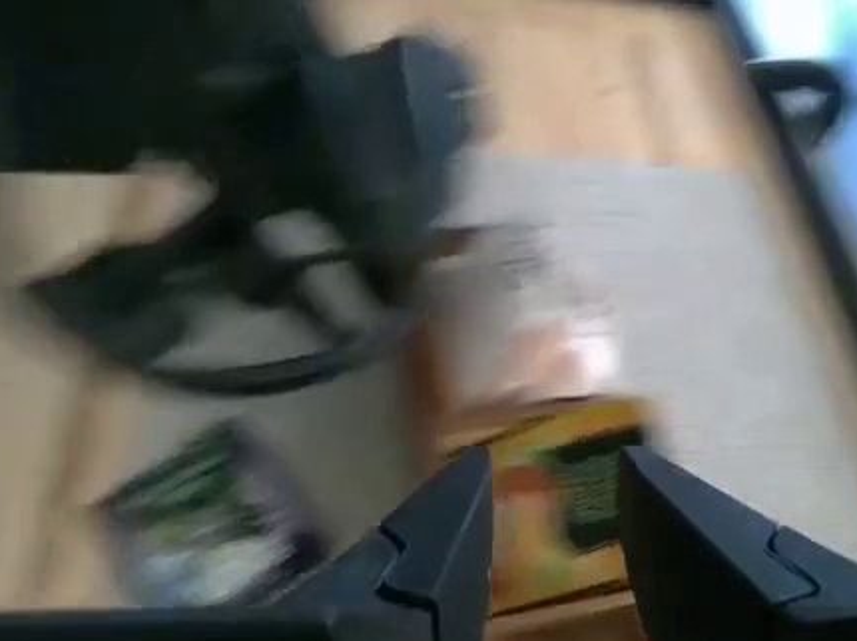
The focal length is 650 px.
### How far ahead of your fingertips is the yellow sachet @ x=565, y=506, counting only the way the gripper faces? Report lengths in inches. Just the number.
4.3

